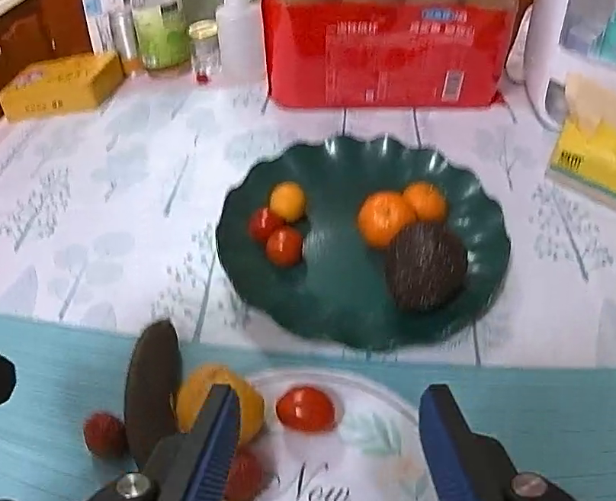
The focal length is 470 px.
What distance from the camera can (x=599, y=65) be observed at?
41.7 centimetres

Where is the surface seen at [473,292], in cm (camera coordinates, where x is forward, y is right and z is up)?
(33.6, 12.5, -3.1)

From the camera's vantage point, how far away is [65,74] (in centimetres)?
58.4

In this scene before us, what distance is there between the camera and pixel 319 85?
0.515 metres

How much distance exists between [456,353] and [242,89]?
17.52 inches

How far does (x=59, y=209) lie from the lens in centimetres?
44.9

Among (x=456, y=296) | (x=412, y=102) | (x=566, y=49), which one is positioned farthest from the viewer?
(x=412, y=102)

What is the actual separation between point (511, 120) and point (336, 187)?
26.9 cm

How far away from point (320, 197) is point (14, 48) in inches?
65.03

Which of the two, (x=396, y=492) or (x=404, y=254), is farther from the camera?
(x=404, y=254)

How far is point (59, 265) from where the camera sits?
1.291ft

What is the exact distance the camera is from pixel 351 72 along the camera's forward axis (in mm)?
498

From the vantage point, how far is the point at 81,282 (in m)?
0.380

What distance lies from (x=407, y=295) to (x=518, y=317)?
4.04 inches

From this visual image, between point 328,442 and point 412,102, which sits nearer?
point 328,442

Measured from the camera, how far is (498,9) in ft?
1.412

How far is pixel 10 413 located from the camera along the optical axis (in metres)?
0.293

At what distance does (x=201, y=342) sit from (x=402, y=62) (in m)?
0.368

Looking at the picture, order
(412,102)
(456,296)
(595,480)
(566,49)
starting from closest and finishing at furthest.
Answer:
1. (595,480)
2. (456,296)
3. (566,49)
4. (412,102)

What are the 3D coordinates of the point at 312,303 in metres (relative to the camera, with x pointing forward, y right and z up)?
(0.350, 0.003, -0.040)

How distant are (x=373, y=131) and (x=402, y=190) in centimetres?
11.7

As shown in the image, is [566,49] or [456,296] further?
[566,49]

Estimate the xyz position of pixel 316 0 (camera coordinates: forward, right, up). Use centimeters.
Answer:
(42.7, 0.6, 25.6)
